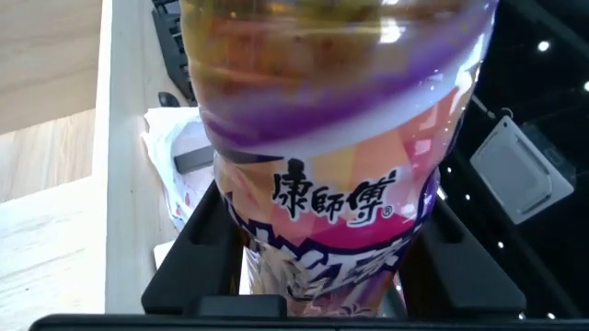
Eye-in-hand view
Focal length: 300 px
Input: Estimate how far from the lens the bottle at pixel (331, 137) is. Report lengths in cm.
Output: 5.9 cm.
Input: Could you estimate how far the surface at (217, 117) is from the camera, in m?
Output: 0.066 m.
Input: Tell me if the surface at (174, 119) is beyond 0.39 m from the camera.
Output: Yep.
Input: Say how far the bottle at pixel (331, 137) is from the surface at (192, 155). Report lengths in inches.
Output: 24.9 in.
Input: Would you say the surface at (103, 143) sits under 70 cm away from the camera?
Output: Yep.
